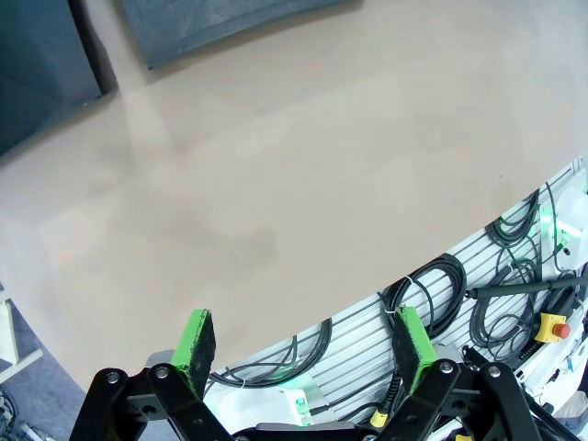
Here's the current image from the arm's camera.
(1) pixel (446, 204) or pixel (340, 410) nearer to camera
(A) pixel (446, 204) (B) pixel (340, 410)
Solution: (A)
(2) Find the depth of pixel (84, 39).
(A) 48.0 cm (B) 22.8 cm
Solution: (B)
(3) What is the distance between the camera and pixel (455, 70)?
(A) 55.6 cm (B) 31.8 cm
Solution: (B)
(4) Please tell me the depth of pixel (310, 23) as seen from the camera.
(A) 27.3 cm (B) 39.0 cm
Solution: (A)
